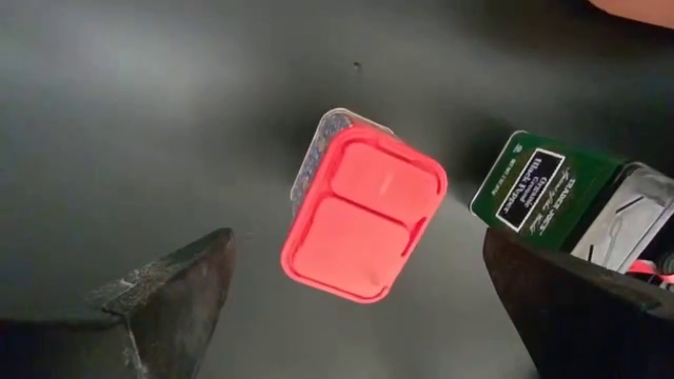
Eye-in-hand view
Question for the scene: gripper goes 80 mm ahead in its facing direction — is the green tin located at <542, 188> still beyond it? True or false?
false
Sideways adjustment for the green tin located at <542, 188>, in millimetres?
91 mm to the right
